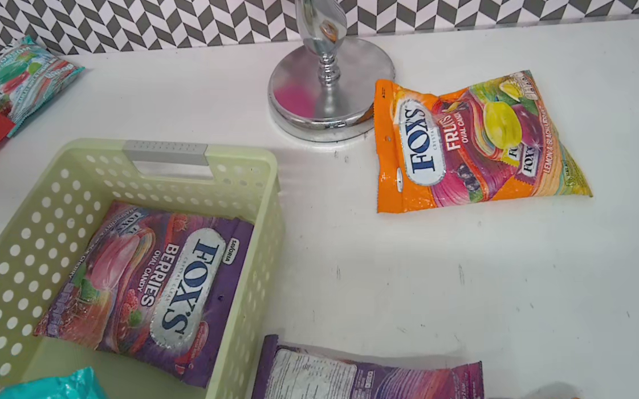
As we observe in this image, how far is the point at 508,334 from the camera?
11.84 inches

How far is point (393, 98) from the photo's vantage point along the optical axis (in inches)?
15.87

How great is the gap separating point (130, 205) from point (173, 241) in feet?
0.247

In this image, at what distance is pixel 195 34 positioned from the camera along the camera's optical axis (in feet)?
1.731

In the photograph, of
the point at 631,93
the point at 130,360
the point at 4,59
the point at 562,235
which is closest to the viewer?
the point at 130,360

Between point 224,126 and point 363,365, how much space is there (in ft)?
0.953

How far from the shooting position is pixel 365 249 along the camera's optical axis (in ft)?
1.123

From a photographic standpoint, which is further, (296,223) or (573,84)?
(573,84)

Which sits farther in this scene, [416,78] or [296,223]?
[416,78]

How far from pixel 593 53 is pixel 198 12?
47.5 cm

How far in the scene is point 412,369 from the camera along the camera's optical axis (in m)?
0.272

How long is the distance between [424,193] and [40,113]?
51.5 centimetres

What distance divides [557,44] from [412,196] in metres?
0.280

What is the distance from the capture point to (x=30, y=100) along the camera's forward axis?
1.582 feet

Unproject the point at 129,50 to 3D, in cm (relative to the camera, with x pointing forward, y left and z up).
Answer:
(55.6, 29.4, 21.5)

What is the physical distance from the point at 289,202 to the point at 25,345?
256 mm

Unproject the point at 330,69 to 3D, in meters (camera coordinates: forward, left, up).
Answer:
(0.431, -0.011, 0.136)

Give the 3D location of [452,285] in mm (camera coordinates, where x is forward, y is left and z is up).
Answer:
(322, -104, -64)

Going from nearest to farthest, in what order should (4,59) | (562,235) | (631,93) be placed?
(562,235) → (631,93) → (4,59)

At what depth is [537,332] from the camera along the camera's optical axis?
0.301 meters

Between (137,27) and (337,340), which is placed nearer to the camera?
(337,340)

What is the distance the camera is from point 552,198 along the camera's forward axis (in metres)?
0.362

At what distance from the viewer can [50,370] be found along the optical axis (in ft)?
0.958
